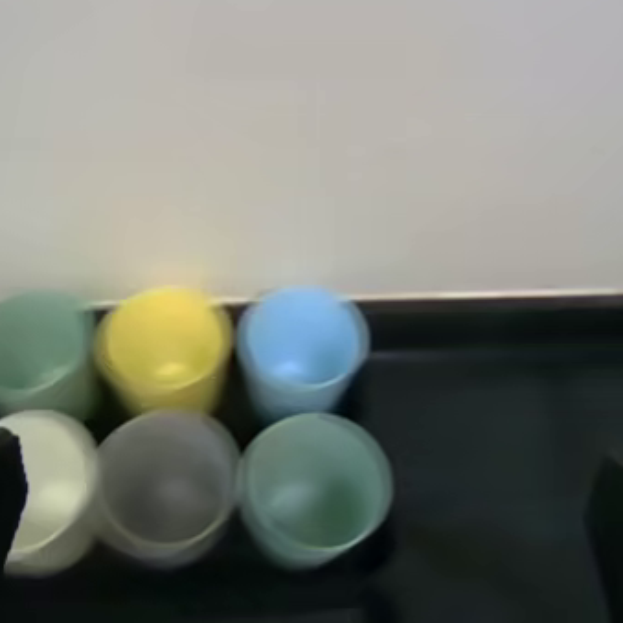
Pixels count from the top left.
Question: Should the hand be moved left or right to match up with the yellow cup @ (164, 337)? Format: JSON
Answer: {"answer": "left"}

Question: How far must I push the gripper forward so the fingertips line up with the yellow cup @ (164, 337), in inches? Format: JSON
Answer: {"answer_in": 10.1}

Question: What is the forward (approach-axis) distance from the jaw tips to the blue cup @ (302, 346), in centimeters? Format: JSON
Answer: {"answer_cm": 26.1}

